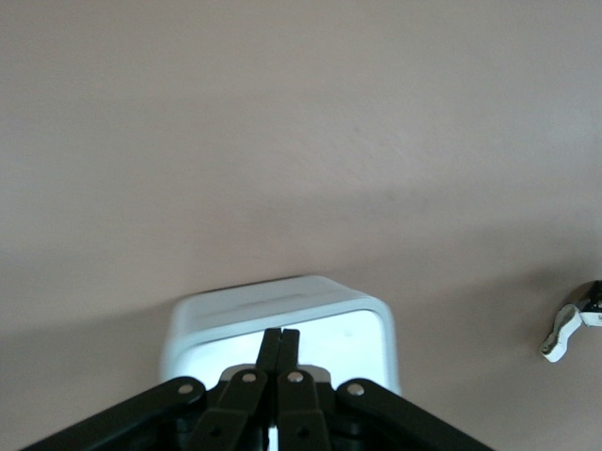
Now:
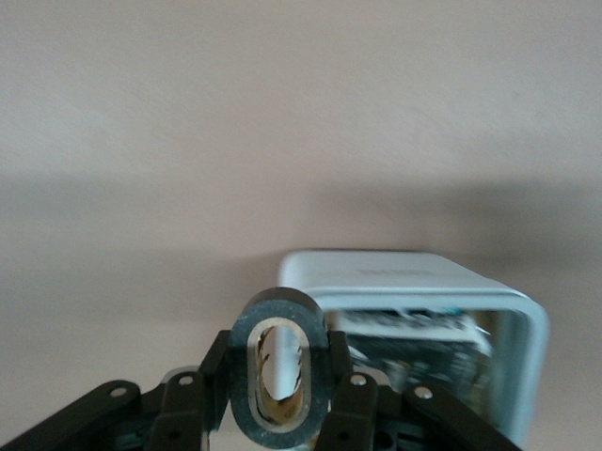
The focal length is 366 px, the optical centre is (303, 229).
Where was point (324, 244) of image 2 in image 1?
[213, 285]
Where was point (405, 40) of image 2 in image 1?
[254, 96]
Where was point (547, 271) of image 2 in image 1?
[415, 270]
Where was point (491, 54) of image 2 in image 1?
[329, 100]
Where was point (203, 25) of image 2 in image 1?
[57, 101]
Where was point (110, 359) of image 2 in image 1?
out of view
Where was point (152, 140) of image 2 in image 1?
[19, 215]
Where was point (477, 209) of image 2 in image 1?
[345, 229]
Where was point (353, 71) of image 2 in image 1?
[211, 127]
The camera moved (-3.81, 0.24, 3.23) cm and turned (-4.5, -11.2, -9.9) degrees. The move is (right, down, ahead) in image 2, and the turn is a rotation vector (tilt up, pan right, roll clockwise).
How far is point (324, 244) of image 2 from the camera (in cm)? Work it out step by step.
Same point in image 1: (213, 285)
Lens distortion: small
Without the rotation = (213, 285) rotated by (4.5, 11.2, 9.9) degrees = (281, 245)
Shift in x = 281 - 324 = -43 px
Pixels from centre = 281 - 303 = -22 px
Depth = (focal length * move right - pixels from centre * move ahead) / shift = (366 * (-3.81) - (-22) * 3.23) / (-43) = (-1394.46 - (-71.06)) / (-43) = -1323.4 / (-43) = 30.8 cm
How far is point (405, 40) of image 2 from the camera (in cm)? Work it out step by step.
Same point in image 1: (254, 96)
Lens distortion: small
Without the rotation = (254, 96) rotated by (4.5, 11.2, 9.9) degrees = (352, 62)
Shift in x = 352 - 405 = -53 px
Pixels from centre = 352 - 303 = 49 px
Depth = (focal length * move right - pixels from centre * move ahead) / shift = (366 * (-3.81) - 49 * 3.23) / (-53) = (-1394.46 - 158.27) / (-53) = -1552.73 / (-53) = 29.3 cm
